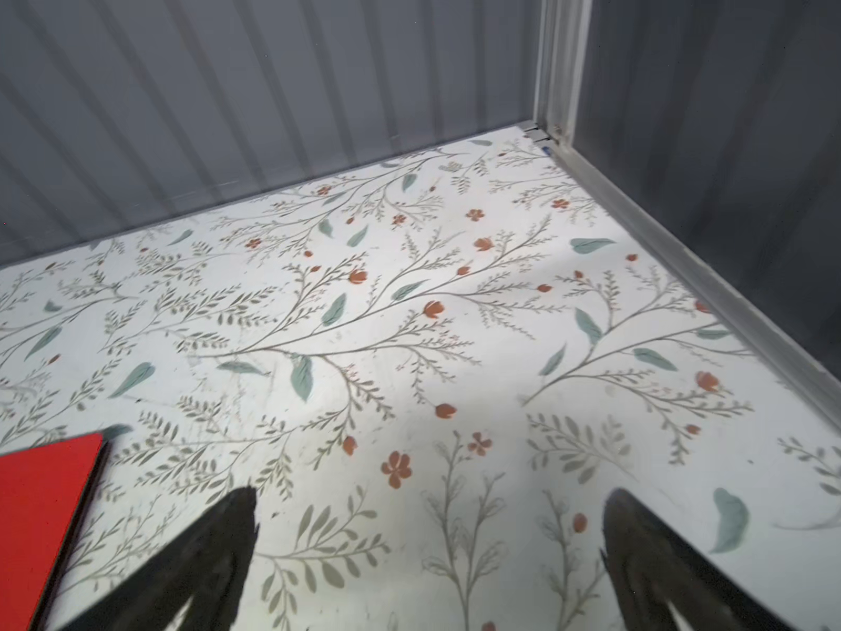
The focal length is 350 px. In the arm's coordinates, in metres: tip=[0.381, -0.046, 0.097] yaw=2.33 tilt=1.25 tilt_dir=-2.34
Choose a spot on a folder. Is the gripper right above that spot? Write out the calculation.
Folder: at (10, 518)
Where the gripper would land: (452, 577)
Offset right in the image: about -0.246 m
Offset up in the image: about 0.031 m
Image right, in the arm's axes = (cos(yaw), sin(yaw)) = (cos(2.33), sin(2.33)) = (-0.688, 0.725)
Image up, in the arm's axes = (-sin(yaw), cos(yaw)) = (-0.725, -0.688)
Move = offset right * image right + offset up * image up = -0.246 * (-0.688, 0.725) + 0.031 * (-0.725, -0.688) = (0.147, -0.200) m
Goal = tip + move = (0.381, -0.046) + (0.147, -0.200) = (0.528, -0.246) m
Length of the move = sqrt(0.147^2 + (-0.200)^2) = 0.248 m
Lined up (within 0.02 m)? 0.248 >= 0.02, so no
